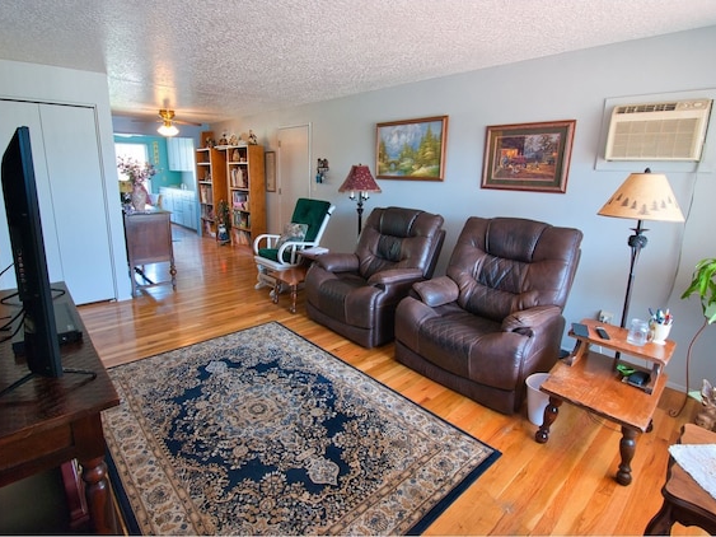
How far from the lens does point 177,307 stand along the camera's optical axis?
384cm

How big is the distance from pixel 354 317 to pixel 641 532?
201 centimetres

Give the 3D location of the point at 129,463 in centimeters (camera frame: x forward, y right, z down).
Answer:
(177, -109, 93)

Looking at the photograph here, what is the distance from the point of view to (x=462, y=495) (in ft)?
5.59

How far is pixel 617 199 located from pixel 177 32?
2.81 meters

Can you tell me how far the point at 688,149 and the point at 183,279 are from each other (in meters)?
4.93

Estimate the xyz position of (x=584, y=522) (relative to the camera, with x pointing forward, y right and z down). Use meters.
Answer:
(1.61, 0.92, 1.03)

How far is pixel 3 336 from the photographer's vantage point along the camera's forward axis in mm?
1345

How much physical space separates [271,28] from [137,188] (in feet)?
9.11

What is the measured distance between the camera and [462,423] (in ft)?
7.27

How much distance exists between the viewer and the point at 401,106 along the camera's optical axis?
3900 millimetres

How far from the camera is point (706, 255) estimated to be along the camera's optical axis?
2.44m

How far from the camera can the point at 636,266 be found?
2.67m

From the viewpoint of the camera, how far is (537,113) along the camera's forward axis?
301 centimetres

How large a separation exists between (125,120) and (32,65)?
4.17 meters

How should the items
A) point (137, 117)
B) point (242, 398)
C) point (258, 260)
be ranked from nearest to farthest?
point (242, 398)
point (258, 260)
point (137, 117)

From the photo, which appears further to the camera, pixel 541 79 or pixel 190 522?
pixel 541 79

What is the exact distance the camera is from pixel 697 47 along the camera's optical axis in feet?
7.75

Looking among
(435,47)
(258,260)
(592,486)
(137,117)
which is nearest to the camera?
(592,486)

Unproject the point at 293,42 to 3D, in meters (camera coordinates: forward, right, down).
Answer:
(2.62, -0.45, -1.55)

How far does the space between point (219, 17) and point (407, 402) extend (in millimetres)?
2538

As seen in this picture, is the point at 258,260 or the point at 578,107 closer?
the point at 578,107
